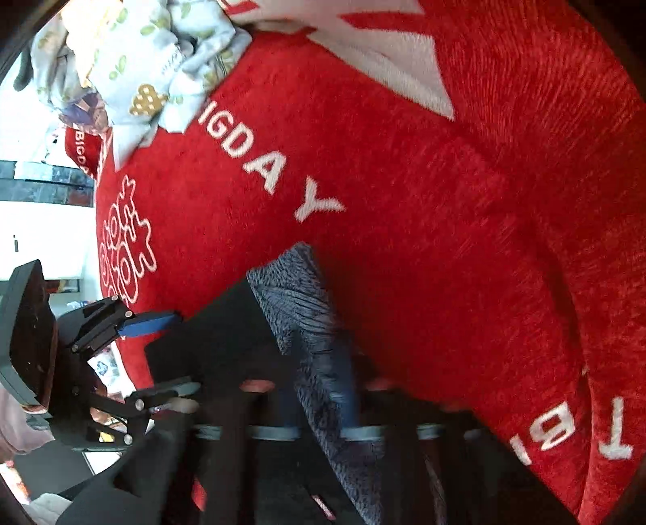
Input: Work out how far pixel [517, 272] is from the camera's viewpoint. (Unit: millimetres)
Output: 96 millimetres
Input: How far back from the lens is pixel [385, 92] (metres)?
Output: 0.119 metres
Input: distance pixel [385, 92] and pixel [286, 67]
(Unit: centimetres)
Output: 9.1 centimetres
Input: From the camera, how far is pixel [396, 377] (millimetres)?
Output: 125 millimetres
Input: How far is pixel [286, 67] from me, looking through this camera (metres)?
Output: 0.147 metres
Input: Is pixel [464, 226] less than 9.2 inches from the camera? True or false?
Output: true
